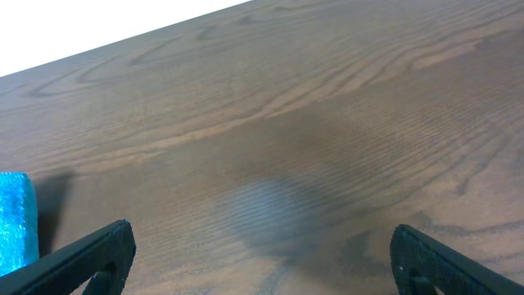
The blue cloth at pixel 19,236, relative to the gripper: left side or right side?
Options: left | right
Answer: left
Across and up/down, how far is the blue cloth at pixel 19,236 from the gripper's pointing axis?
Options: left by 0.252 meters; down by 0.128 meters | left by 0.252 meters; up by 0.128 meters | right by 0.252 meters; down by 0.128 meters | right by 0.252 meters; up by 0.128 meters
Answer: left by 0.252 meters; down by 0.128 meters
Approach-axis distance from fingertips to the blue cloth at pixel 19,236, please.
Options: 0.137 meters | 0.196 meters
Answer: 0.137 meters
